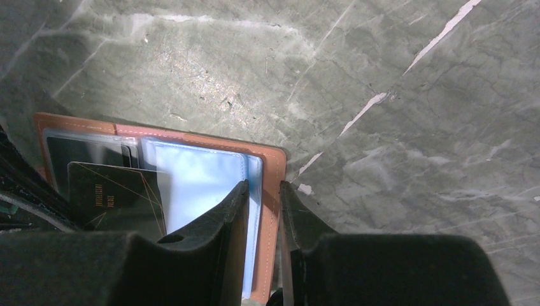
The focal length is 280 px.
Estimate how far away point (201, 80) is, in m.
0.142
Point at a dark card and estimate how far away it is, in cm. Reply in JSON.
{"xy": [115, 194], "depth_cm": 16.9}
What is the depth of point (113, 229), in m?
0.173
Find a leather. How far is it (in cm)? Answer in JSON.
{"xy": [272, 155], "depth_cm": 14.7}
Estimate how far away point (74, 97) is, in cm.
16.6
